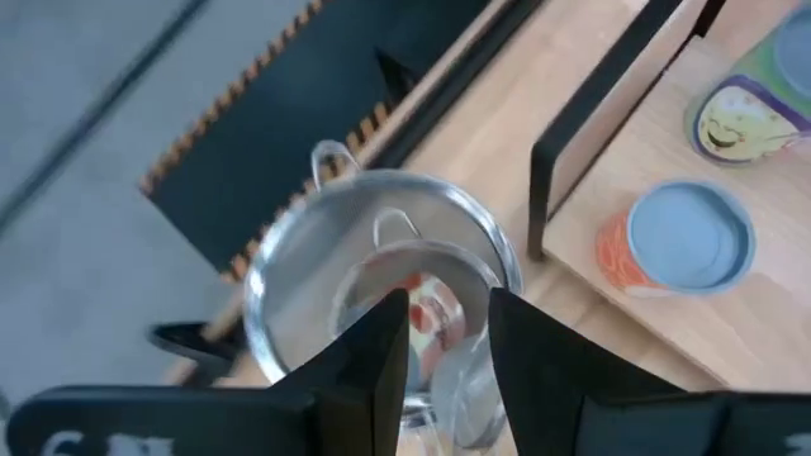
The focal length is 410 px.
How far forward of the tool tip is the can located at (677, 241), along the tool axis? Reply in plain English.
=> The fingertips would draw level with the can located at (677, 241) after a forward move of 4.3 in.
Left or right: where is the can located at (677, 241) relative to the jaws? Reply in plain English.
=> In the photo, the can located at (677, 241) is found to the right of the gripper.
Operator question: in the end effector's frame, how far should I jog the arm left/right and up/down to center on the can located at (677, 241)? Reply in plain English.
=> The sideways and vertical offset from the gripper's axis to the can located at (677, 241) is 5.3 in right and 1.0 in down.
